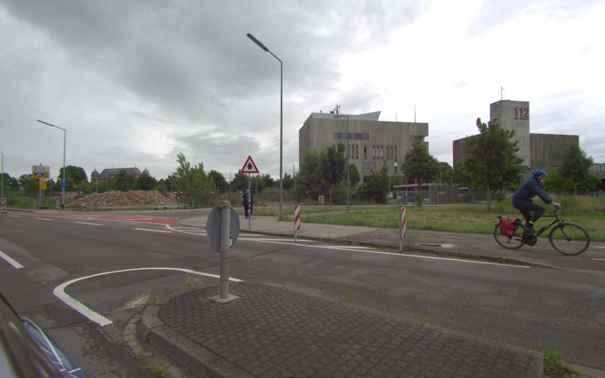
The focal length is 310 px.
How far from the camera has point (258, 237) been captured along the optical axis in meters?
12.4

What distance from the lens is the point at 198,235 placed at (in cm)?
1396

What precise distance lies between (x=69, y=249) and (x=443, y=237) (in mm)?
12311

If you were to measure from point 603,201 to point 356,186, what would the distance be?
3109 centimetres

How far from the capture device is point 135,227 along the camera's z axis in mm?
17791

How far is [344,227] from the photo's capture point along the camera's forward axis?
14.2 metres

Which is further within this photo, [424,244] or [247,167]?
[247,167]

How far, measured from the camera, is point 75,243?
11217mm

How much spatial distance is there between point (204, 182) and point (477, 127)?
29.1 meters

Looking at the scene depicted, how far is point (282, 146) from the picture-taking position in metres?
16.8

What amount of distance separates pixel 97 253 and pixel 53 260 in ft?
3.82

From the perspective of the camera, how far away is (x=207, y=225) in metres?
19.6

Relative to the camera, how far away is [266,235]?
12.7 metres

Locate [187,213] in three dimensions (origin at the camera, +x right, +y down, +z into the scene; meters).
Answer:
(-12.16, 2.71, 34.77)

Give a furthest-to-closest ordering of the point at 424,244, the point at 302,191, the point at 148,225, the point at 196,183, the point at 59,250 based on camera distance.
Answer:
the point at 302,191, the point at 196,183, the point at 148,225, the point at 59,250, the point at 424,244

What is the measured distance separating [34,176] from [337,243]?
41.4 meters

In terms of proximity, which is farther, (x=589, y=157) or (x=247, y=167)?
(x=589, y=157)

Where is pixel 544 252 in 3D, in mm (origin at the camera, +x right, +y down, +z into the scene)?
(5687, 1452, 7255)

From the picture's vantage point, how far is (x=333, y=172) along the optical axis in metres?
30.7

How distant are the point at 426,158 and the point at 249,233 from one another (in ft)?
87.0

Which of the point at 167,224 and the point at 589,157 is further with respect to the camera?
the point at 589,157

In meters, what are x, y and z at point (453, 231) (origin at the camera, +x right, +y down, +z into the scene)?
(6.05, 1.65, 12.24)

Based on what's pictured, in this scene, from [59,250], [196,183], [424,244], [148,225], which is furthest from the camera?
[196,183]
